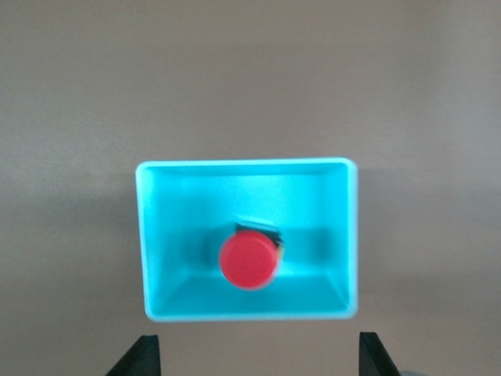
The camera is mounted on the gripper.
**Question:** The red cap — how wide is it in reality?
**Answer:** Around 3.7 cm across.

**Question:** Depth estimate for the red cap, please.
**Answer:** Roughly 22.0 cm from the viewpoint.

